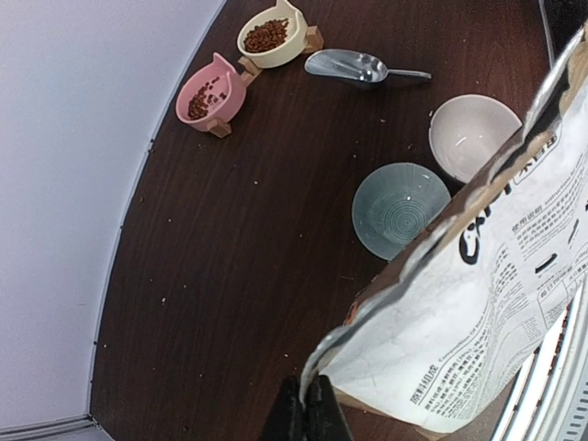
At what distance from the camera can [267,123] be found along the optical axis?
47.5cm

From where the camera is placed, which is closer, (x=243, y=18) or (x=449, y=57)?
(x=449, y=57)

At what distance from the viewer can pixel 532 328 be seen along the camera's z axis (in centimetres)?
17.3

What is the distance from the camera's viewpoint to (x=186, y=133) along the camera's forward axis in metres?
0.544

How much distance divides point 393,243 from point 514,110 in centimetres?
26.0

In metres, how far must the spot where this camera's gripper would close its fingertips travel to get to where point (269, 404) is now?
0.342

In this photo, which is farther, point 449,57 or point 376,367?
point 449,57

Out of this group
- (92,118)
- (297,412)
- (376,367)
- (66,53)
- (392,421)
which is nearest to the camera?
(297,412)

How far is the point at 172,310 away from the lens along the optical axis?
1.536 feet

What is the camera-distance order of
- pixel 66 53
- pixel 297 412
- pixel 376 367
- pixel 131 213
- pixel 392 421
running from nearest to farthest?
pixel 297 412 < pixel 376 367 < pixel 392 421 < pixel 66 53 < pixel 131 213

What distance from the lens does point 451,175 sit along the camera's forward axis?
0.321 meters

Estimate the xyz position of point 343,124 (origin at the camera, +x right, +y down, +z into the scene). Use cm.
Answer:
(5.9, -15.1, 42.5)

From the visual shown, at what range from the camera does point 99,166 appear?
51.1 centimetres

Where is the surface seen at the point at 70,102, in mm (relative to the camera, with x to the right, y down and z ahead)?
(-418, -230, 417)

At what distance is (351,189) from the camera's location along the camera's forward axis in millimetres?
400

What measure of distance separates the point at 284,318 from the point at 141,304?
285 millimetres

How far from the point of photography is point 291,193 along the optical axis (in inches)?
16.95

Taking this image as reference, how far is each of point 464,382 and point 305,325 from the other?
0.862 feet

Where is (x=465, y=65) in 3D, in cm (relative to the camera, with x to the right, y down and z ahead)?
(24.4, -24.5, 37.3)

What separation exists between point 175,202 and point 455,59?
52.0cm

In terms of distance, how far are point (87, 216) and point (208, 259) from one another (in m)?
0.291

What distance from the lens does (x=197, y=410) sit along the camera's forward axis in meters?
0.415

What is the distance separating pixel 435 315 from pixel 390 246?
22.4 centimetres

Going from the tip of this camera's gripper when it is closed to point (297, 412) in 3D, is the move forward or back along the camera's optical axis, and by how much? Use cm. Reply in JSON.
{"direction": "back", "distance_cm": 2.1}

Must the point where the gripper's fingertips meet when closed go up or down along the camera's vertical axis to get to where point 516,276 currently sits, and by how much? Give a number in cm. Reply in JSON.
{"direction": "up", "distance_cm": 2.8}

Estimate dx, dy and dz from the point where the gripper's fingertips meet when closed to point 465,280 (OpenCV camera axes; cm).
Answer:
(6.6, -3.2, 2.2)
